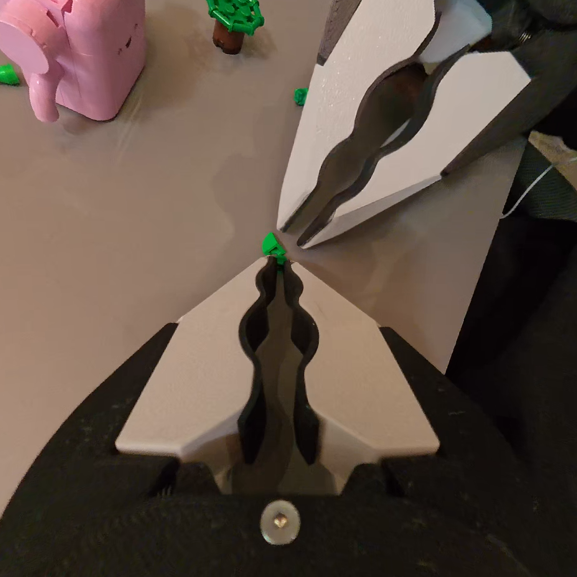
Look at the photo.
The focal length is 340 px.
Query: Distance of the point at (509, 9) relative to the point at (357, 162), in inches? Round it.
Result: 4
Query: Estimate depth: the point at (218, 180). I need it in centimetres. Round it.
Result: 16
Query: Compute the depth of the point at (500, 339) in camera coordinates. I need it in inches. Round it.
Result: 7
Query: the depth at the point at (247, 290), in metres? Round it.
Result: 0.11
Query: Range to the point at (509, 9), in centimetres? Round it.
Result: 11
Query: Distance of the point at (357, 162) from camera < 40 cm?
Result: Yep
